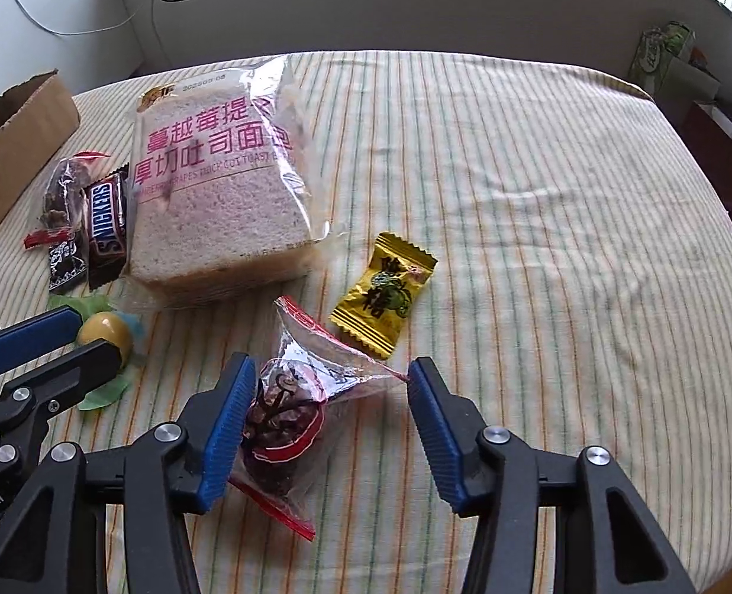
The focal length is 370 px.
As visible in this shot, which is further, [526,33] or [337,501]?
[526,33]

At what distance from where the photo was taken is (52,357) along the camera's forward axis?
5.59 inches

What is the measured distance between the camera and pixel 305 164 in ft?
0.465

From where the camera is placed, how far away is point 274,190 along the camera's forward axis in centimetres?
13.2

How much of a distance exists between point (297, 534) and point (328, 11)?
2.385ft

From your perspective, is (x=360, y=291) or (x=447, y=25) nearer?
(x=360, y=291)

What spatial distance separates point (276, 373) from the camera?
0.343 feet

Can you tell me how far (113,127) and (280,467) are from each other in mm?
301

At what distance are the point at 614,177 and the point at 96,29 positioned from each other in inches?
32.28

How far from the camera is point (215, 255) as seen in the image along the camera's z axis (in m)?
0.129

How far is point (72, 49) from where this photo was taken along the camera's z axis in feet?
1.198

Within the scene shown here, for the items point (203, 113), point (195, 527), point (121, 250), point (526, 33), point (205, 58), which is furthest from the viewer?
point (205, 58)

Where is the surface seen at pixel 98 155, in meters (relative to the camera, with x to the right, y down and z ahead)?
(-0.192, -0.101, 0.196)

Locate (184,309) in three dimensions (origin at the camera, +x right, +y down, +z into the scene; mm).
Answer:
(-82, 7, 150)

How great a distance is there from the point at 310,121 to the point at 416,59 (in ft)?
0.413

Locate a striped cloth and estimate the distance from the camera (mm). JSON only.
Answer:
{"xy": [532, 206], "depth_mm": 180}

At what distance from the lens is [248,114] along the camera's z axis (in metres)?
0.131

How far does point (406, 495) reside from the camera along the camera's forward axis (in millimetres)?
116
